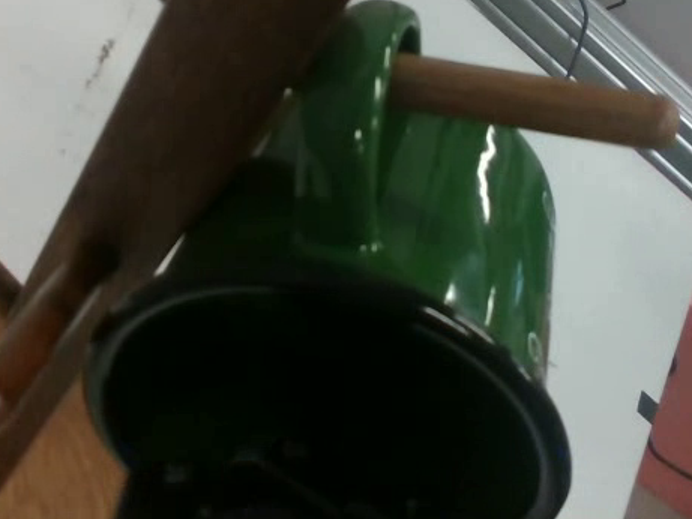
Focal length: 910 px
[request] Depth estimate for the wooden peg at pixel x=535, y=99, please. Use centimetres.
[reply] 14.8 centimetres.
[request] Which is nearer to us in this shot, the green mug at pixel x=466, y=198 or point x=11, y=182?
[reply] The green mug at pixel x=466, y=198.
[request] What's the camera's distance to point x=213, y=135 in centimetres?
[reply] 16.5 centimetres.
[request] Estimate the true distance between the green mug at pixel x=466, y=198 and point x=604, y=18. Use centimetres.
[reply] 77.6 centimetres.
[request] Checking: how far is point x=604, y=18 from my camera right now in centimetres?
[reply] 87.4 centimetres.
